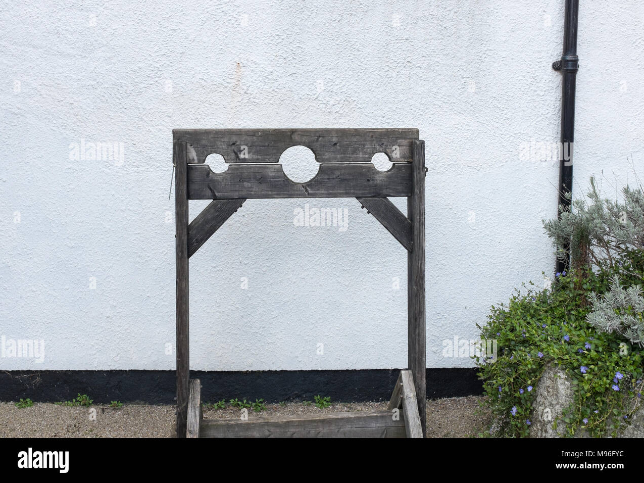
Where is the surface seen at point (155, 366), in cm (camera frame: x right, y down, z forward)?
(-127, 95, 396)

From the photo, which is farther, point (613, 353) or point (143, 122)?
point (143, 122)

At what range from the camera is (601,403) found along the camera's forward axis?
2.66m

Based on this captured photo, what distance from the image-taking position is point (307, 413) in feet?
12.8

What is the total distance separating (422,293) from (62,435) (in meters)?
2.64

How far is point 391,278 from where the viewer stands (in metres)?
3.97

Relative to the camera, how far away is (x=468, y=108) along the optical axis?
12.7 ft

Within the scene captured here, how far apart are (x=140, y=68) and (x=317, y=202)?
1608mm

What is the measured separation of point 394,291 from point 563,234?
49.7 inches

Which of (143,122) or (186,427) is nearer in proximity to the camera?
(186,427)

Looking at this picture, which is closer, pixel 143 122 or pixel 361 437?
pixel 361 437

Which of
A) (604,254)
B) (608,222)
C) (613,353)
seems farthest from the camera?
(604,254)

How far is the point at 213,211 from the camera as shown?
2905 millimetres

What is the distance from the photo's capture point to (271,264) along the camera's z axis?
393 cm

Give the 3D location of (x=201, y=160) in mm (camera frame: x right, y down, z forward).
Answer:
(-662, -444, 2875)

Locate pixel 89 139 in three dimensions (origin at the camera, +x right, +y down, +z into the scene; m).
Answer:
(-1.70, -0.75, 3.81)

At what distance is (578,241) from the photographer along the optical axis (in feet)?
11.6

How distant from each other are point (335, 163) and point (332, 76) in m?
1.20

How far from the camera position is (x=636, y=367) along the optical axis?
106 inches

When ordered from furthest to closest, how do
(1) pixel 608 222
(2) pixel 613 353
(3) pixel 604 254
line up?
1. (3) pixel 604 254
2. (1) pixel 608 222
3. (2) pixel 613 353

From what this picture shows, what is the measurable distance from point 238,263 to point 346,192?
1333mm

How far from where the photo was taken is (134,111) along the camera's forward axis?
3.80m

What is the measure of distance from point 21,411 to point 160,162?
2.10 metres
